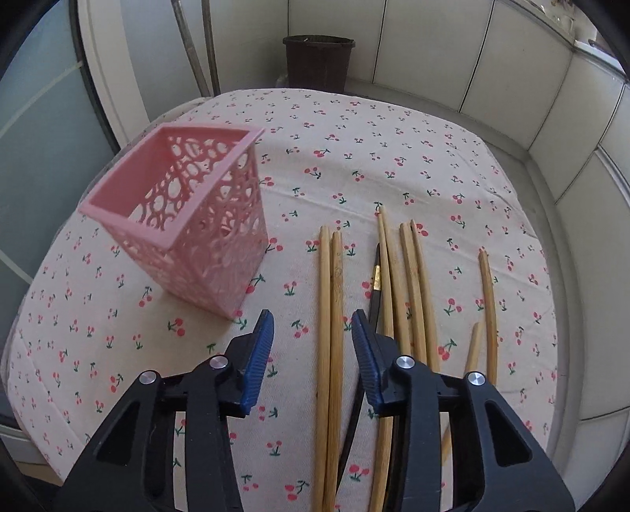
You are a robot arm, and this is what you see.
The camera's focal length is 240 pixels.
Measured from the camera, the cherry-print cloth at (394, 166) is twenty-seven centimetres away.
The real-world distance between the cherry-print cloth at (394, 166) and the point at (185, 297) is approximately twenty-seven centimetres.
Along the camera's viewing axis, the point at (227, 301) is sixteen centimetres out.
